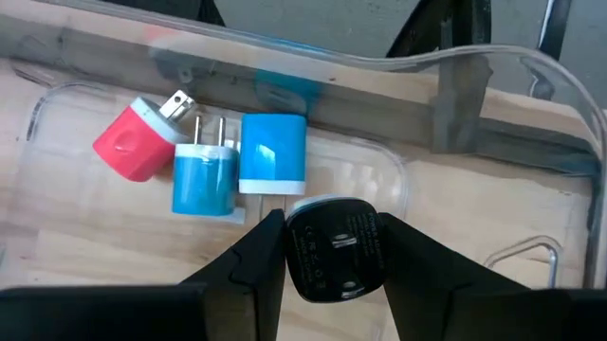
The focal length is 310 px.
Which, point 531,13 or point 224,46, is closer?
point 224,46

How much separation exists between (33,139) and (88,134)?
0.110 feet

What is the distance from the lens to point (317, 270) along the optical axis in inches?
3.66

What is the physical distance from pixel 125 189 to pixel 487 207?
0.704 feet

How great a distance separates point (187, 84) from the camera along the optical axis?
0.175 meters

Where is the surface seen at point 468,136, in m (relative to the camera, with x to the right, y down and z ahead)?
(0.085, -0.019, 0.158)

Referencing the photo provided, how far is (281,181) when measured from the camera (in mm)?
146

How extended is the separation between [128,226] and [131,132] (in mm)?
63

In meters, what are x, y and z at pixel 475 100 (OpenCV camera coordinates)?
(0.082, -0.034, 0.145)

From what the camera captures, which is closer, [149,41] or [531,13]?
[149,41]

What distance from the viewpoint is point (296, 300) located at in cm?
17.8

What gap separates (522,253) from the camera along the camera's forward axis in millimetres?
179

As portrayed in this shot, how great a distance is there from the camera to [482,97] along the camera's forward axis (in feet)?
0.474

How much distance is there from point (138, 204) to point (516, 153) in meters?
0.218

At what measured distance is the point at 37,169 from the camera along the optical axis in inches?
7.21

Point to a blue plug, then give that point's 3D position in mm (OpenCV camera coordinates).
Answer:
[203,182], at (-48, 5, 149)

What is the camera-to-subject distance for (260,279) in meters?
0.062

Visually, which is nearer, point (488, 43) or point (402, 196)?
point (488, 43)

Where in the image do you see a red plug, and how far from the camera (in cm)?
(132, 143), 15.2 cm
